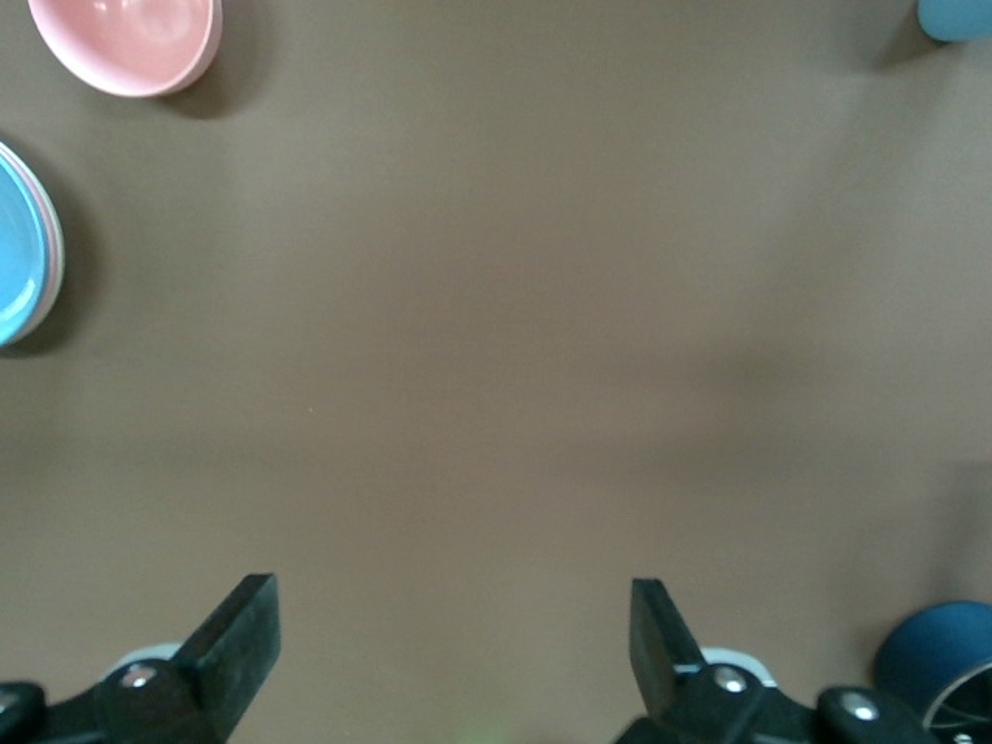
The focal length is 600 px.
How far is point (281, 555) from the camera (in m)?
0.60
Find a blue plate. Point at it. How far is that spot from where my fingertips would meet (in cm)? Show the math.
Where the fingertips would meet: pixel (460, 592), depth ≈ 16.4 cm
Blue plate: pixel (22, 223), depth ≈ 51.1 cm
Forward = object depth - fingertip depth = 51.1 - 16.4 = 34.7 cm
Right of the fingertips ≈ -40.0 cm
Down from the fingertips ≈ -18.9 cm
Distance = √(forward² + right² + down²) = √(34.7² + (-40.0)² + (-18.9)²) = 56.2 cm
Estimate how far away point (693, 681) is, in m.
0.11
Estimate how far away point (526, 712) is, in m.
0.64
